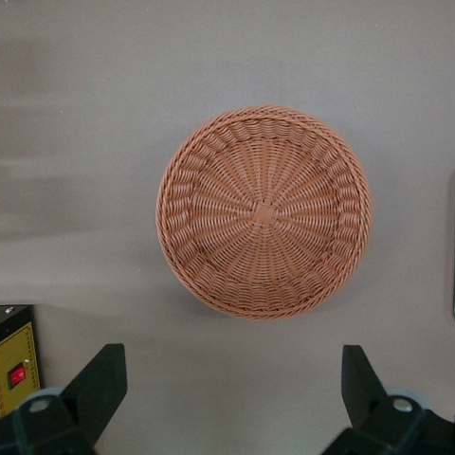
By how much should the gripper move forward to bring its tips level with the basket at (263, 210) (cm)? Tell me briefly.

38.3 cm along the approach axis.

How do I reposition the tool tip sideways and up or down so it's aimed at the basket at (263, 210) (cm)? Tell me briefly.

1.4 cm to the right and 2.1 cm up to line up with the basket at (263, 210).

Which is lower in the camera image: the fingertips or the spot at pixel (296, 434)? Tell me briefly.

The spot at pixel (296, 434) is lower in the camera image.

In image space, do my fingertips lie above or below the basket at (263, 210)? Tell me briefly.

The fingertips appear below the basket at (263, 210) in the image.

